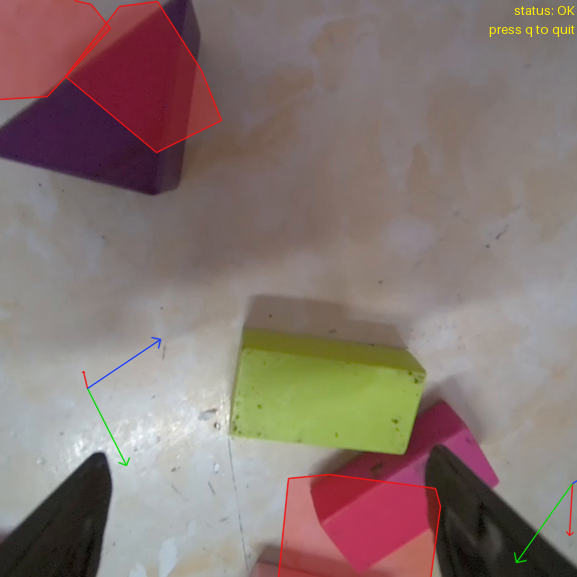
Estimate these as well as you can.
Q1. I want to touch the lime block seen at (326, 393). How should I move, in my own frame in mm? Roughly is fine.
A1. right 21 mm / up 1 mm / forward 28 mm

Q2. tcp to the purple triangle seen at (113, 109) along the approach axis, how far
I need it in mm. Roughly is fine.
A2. 28 mm

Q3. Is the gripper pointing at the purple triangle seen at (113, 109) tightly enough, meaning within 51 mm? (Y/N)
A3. N

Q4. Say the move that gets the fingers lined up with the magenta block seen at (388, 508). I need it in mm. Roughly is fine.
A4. right 45 mm / down 43 mm

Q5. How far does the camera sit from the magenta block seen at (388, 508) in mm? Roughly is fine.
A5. 132 mm

